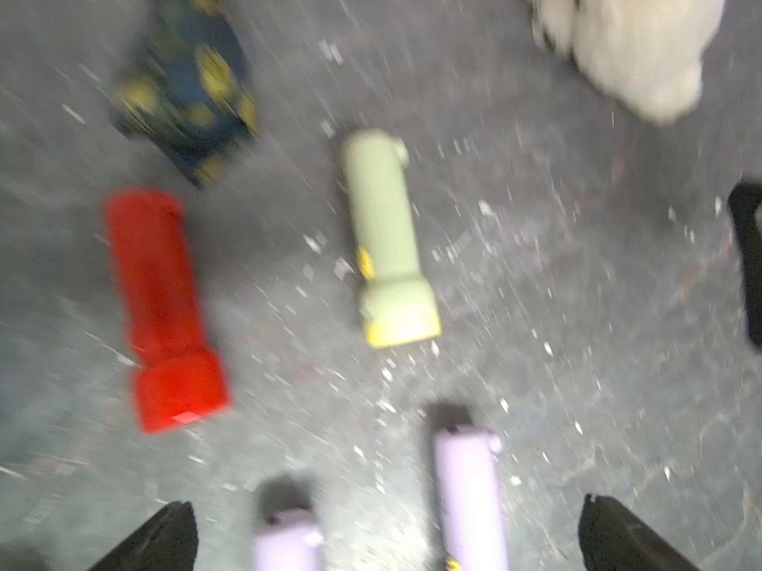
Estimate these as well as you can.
A ruler laid along the green flashlight would read about 12.1 centimeters.
Seen from the camera, the green flashlight lies at a depth of 23.0 centimeters.
Width-wise, the green flashlight comes in at 3.6 centimeters.
Between the dark patterned cloth at (188, 80) and the green flashlight at (388, 234), the distance is 13.3 centimeters.
